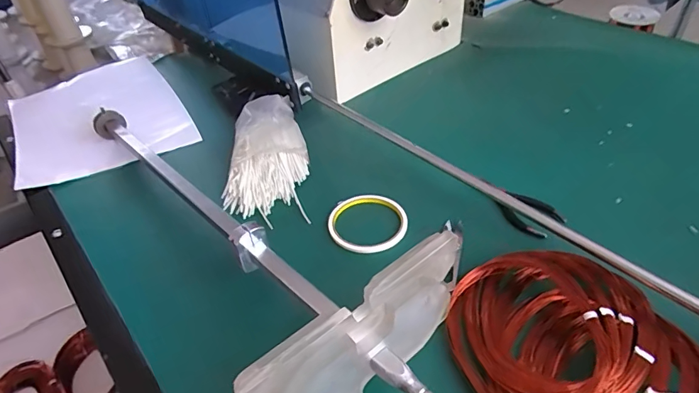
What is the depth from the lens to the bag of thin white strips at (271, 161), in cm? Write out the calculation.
Edge pixels: (269, 94), (271, 229)
Real size parallel to the image plane ≈ 18.1 cm
Apparent size = √((271 − 269)² + (229 − 94)²) = 135 px
Focal length ≈ 450 px
Distance = focal length × real size ÷ apparent size = 450 × 18.1 ÷ 135 = 60.3 cm
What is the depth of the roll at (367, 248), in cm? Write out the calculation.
Edge pixels: (327, 224), (408, 224)
Real size parallel to the image plane ≈ 9.3 cm
Apparent size = 408 − 327 = 81 px
Distance = focal length × real size ÷ apparent size = 450 × 9.3 ÷ 81 = 51.7 cm
